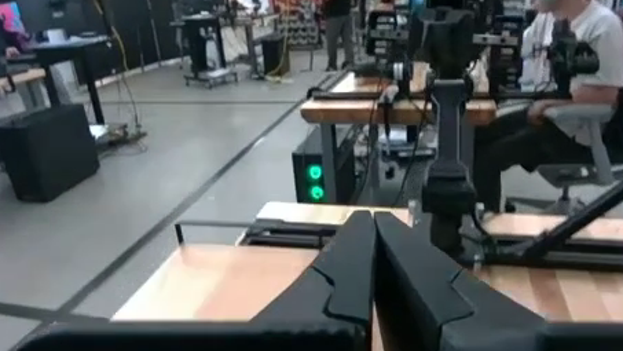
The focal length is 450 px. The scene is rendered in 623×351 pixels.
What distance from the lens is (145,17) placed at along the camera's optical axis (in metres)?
5.541

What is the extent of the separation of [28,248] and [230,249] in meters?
2.642

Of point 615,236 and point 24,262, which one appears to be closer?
point 615,236

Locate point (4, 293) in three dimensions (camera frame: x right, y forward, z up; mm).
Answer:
(-1536, 2344, -592)

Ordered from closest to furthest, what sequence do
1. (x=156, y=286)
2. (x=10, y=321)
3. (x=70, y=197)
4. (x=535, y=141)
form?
1. (x=156, y=286)
2. (x=535, y=141)
3. (x=10, y=321)
4. (x=70, y=197)

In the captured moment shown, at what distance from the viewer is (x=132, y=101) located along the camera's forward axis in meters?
5.474

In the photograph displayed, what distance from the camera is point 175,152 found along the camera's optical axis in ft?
13.361

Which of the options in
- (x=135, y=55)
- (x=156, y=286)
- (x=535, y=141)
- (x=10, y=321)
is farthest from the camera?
(x=135, y=55)

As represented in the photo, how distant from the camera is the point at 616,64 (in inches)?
63.23

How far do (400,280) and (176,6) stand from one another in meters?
6.323

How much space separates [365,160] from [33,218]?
2.264 meters

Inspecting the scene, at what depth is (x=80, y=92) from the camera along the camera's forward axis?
458.1cm

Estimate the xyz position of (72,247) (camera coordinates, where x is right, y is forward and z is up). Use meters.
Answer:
(-1.396, 2.704, -0.416)

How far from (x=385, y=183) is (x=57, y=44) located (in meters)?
3.001

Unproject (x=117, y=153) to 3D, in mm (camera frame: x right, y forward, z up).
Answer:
(-1768, 4179, 206)

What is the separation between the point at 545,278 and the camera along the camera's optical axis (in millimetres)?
723

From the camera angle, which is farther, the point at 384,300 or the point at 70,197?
the point at 70,197

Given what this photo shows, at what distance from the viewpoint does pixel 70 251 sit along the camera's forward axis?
2672mm

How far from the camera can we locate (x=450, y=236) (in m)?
0.778

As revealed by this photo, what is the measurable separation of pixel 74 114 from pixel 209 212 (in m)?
1.476

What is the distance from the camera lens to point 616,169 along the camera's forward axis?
172.4 centimetres

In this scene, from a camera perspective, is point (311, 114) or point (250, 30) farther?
point (250, 30)

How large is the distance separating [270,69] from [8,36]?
9.805ft
